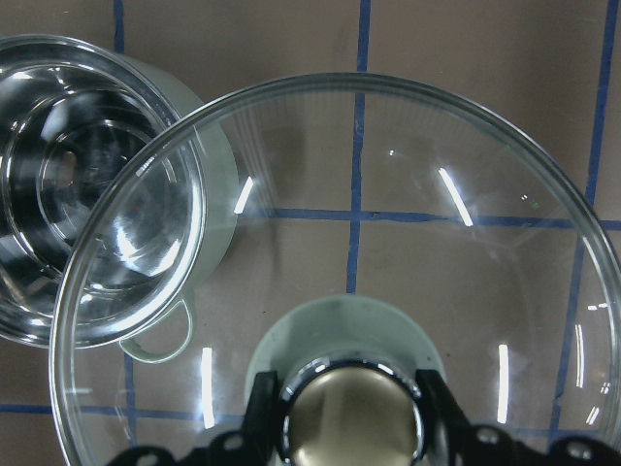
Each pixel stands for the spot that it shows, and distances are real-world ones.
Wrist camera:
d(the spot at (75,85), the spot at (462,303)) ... 42.5cm
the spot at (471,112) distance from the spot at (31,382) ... 55.3cm
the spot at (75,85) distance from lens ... 38.6cm
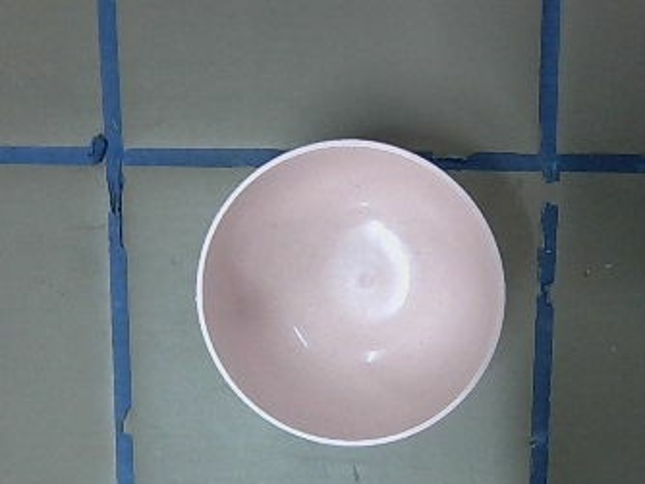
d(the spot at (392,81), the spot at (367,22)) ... 3.4cm
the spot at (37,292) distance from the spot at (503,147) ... 27.3cm
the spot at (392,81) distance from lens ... 48.6cm
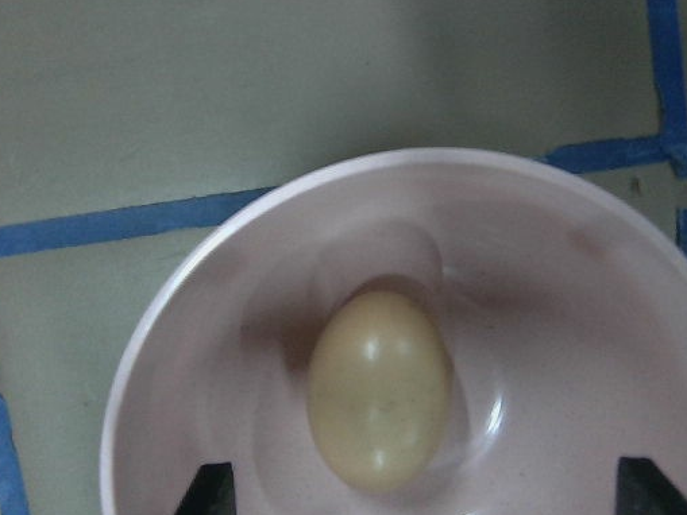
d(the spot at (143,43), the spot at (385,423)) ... 13.7cm
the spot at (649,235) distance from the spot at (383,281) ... 8.3cm
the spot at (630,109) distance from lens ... 19.8cm
